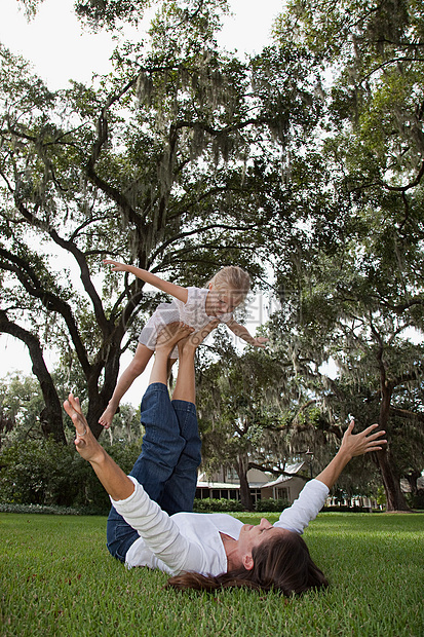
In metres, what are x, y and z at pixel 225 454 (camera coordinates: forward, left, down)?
(20.75, -0.65, 6.66)

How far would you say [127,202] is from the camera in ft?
33.3

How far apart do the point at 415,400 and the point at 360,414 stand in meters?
2.45

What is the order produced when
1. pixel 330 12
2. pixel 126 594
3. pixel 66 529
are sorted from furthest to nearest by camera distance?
1. pixel 330 12
2. pixel 66 529
3. pixel 126 594

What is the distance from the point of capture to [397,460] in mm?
20062

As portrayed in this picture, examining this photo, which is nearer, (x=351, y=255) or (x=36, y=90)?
(x=36, y=90)

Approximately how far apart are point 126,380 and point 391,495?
52.5ft

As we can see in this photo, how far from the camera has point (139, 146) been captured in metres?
10.2

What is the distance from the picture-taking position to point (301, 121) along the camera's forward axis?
9.46 meters

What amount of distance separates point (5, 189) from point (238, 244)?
274 inches

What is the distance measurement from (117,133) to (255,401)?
1238cm

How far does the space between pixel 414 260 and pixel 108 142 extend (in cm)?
928

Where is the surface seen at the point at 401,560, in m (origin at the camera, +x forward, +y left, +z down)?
(2.42, -1.09, 1.38)

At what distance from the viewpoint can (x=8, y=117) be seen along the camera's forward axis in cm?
1026

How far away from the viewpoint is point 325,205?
1077cm

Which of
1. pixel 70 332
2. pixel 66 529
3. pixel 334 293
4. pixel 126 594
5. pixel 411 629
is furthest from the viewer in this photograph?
pixel 334 293

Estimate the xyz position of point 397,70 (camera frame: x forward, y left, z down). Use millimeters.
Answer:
(9344, -4098, -5468)

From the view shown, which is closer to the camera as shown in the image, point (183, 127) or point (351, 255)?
point (183, 127)

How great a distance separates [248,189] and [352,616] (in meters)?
10.1

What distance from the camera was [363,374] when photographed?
15477mm

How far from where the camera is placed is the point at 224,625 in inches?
46.1

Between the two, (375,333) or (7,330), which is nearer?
(7,330)

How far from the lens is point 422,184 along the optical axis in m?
12.3
